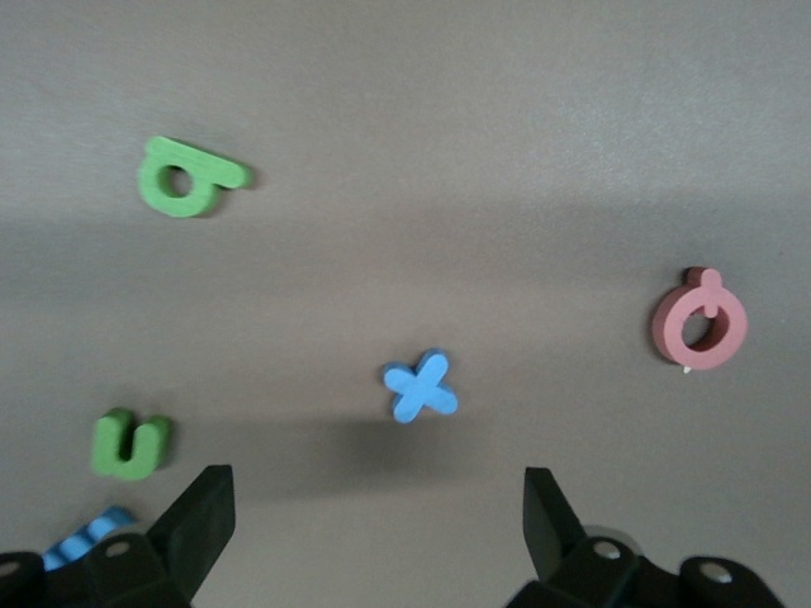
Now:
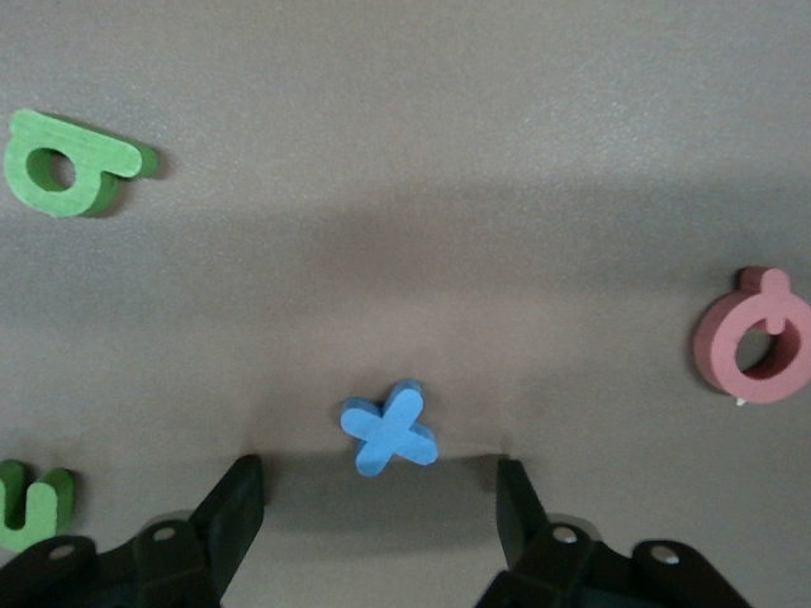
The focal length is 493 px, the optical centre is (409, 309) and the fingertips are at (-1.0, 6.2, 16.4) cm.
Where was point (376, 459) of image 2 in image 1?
[410, 409]
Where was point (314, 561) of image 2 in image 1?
[352, 493]
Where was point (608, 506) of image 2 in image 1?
[586, 451]
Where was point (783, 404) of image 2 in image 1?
[718, 372]
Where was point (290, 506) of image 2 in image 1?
[337, 447]
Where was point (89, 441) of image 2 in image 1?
[181, 393]
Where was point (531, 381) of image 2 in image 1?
[529, 352]
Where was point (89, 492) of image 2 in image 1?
[179, 434]
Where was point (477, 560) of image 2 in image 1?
[484, 492]
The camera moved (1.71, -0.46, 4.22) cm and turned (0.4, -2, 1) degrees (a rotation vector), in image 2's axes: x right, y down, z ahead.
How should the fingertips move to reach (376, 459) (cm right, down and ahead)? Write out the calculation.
Same point in image 1: (410, 409)
Lens distortion: small
Without the rotation = (410, 409) rotated by (-0.4, 2, -1) degrees = (429, 412)
Disparity in x = 429 - 376 = 53 px
Pixels from centre = 429 - 409 = 20 px
Depth = (focal length × move right - pixels from centre × move ahead) / disparity = (493 × 1.71 - 20 × 4.22) / 53 = (843.03 - 84.4) / 53 = 758.63 / 53 = 14.3 cm
Right of the camera = (x - centre x) × depth / focal length = (376 - 409) × 14.3 / 493 = -1.0 cm
Down from the camera = (y - centre y) × depth / focal length = (459 - 309) × 14.3 / 493 = 4.4 cm
Offset = (right, down, depth) - fingertips = (-1.0, 4.4, 14.3) - (-1.0, 6.2, 16.4) = (0.0, -1.8, -2.1) cm
If I closed now, would that point be between the fingertips? no
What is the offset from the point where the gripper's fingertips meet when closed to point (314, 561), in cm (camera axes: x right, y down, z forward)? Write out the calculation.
Same point in image 1: (352, 493)
Lens distortion: small
Without the rotation = (352, 493) rotated by (-0.4, 2, -1) degrees = (372, 497)
Disparity in y = 497 - 561 = -64 px
Pixels from centre = 497 - 309 = 188 px
Depth = (focal length × move down - pixels from centre × move ahead) / disparity = (493 × (-0.46) - 188 × 4.22) / (-64) = (-226.78 - 793.36) / (-64) = -1020.14 / (-64) = 15.9 cm
Right of the camera = (x - centre x) × depth / focal length = (314 - 409) × 15.9 / 493 = -3.1 cm
Down from the camera = (y - centre y) × depth / focal length = (561 - 309) × 15.9 / 493 = 8.1 cm
Offset = (right, down, depth) - fingertips = (-3.1, 8.1, 15.9) - (-1.0, 6.2, 16.4) = (-2.1, 1.9, -0.5) cm
If I closed now, would that point be between the fingertips? no
